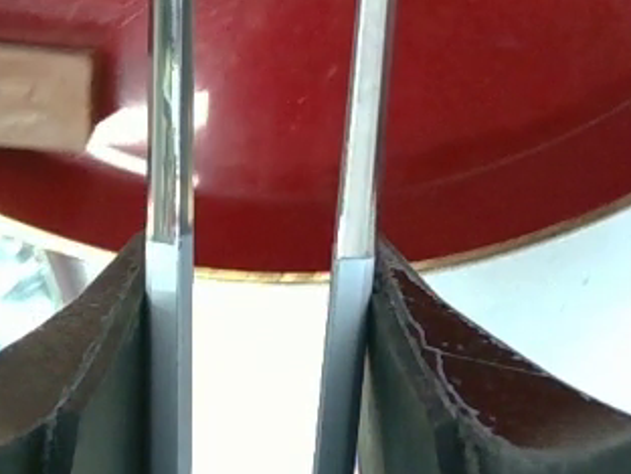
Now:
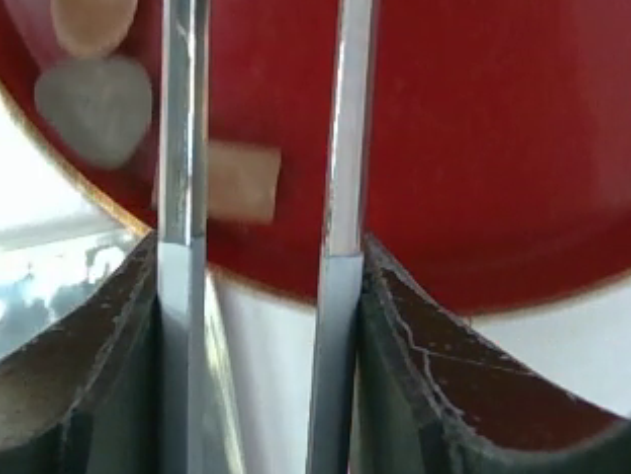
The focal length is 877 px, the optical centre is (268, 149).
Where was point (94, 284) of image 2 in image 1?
out of view
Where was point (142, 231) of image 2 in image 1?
out of view
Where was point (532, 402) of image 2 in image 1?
on the gripper
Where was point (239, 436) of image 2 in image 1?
hidden
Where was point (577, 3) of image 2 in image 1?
out of view
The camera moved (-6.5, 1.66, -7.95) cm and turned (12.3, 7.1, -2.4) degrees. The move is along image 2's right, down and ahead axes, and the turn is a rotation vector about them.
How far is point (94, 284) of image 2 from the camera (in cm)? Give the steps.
Match in image 1: out of view, so can't triangulate
Estimated depth ≈ 27.6 cm
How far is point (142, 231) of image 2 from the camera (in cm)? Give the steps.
Match in image 1: out of view, so can't triangulate
Estimated depth ≈ 25.2 cm
